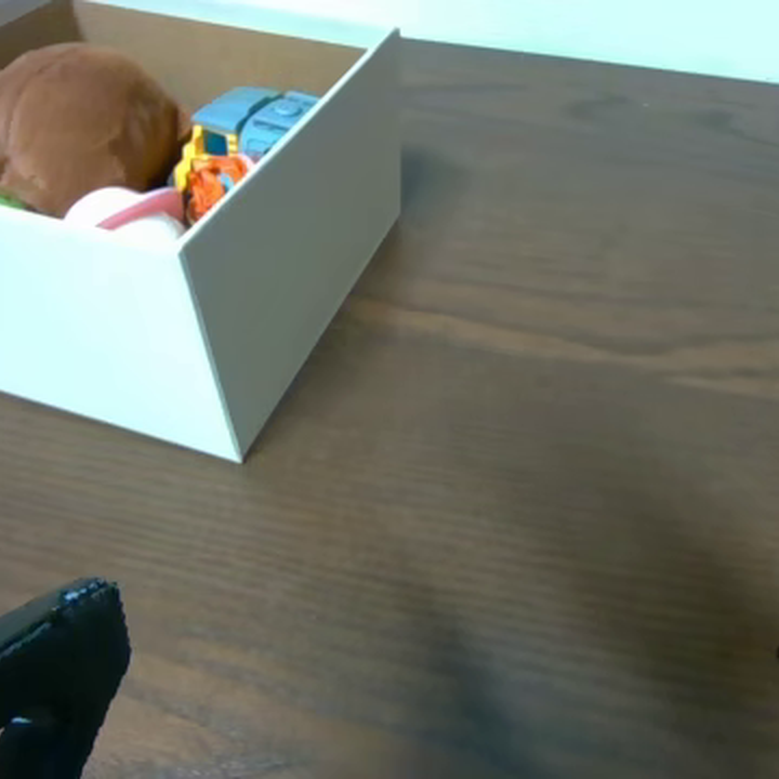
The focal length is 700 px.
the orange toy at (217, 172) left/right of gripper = left
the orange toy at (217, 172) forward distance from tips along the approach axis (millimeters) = 256
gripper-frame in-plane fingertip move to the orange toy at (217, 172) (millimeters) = left 106, up 28
